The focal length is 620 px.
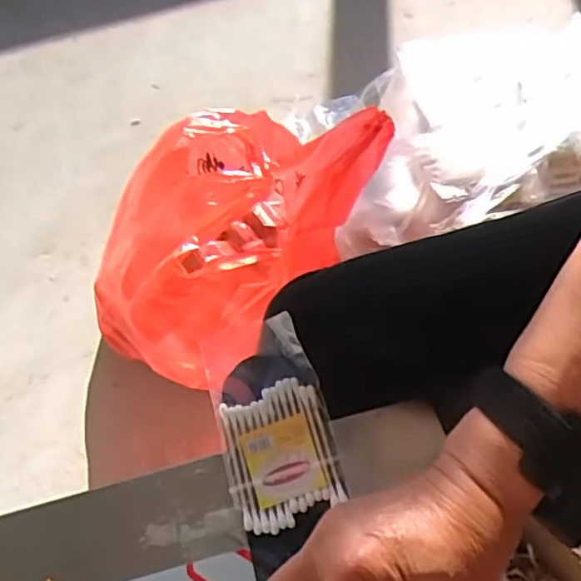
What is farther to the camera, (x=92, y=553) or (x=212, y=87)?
(x=212, y=87)

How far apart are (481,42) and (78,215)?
2.439 feet

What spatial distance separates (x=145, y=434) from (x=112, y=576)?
0.541 meters

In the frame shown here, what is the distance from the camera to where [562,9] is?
1332 millimetres

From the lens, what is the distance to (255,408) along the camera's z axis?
1.213 ft

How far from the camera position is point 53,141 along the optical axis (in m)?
1.243

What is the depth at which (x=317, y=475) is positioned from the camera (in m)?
0.350

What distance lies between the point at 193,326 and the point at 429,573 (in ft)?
1.955

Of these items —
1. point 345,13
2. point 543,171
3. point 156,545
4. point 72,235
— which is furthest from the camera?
point 345,13

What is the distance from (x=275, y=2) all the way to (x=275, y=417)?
1.212 m

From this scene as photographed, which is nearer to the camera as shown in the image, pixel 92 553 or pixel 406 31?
pixel 92 553

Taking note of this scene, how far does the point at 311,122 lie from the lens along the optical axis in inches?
38.39

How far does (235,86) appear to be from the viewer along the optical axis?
1.324 meters

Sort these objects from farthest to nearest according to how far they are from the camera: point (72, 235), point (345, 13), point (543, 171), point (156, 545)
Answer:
point (345, 13)
point (72, 235)
point (543, 171)
point (156, 545)

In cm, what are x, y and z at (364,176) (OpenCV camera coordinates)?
(8.2, -12.7, 68.3)

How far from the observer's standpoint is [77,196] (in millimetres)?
1150

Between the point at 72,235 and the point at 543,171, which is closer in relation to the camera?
the point at 543,171

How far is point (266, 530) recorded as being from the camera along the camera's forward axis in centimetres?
33.9

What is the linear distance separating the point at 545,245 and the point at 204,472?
0.809ft

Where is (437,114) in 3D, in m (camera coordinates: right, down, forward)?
(0.199, -0.238, 0.831)

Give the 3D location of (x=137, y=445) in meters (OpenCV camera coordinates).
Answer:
(-0.215, 0.218, 0.866)

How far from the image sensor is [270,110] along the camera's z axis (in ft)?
3.969

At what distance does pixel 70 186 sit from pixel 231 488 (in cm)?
94.5
